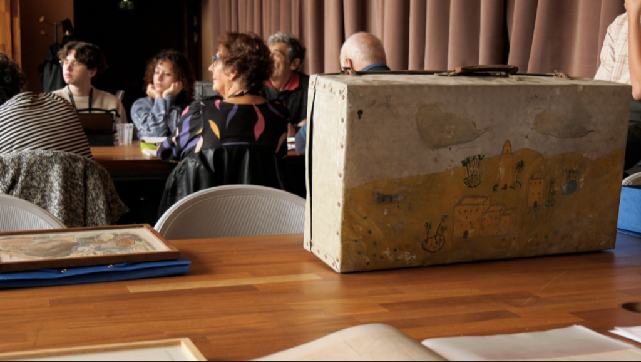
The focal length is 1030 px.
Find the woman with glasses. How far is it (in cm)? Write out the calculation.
Location: (230, 126)
Opposite edges: (161, 213), (264, 41)
Span in the image = √((264 − 161)² + (213 − 41)²) = 200 px
Actual span ≈ 75.0 cm
Depth = focal length × actual span / span in the image = 1030 × 75.0 / 200 = 386.2 cm
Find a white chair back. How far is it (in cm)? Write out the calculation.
Location: (233, 213)
Opposite edges: (159, 218), (303, 208)
Span in the image = √((303 − 159)² + (218 − 208)²) = 144 px
Actual span ≈ 40.9 cm
Depth = focal length × actual span / span in the image = 1030 × 40.9 / 144 = 292.5 cm
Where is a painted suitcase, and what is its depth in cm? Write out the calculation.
Location: (460, 168)
Opposite edges: (309, 178), (621, 158)
Span in the image = √((621 − 309)² + (178 − 158)²) = 313 px
Actual span ≈ 72.6 cm
Depth = focal length × actual span / span in the image = 1030 × 72.6 / 313 = 238.9 cm
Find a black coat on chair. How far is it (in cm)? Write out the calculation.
Location: (223, 172)
Opposite edges: (164, 183), (284, 160)
Span in the image = √((284 − 164)² + (183 − 160)²) = 122 px
Actual span ≈ 44.8 cm
Depth = focal length × actual span / span in the image = 1030 × 44.8 / 122 = 378.2 cm
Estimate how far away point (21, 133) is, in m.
3.867
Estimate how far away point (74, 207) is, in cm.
369.1
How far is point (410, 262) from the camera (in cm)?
238.3
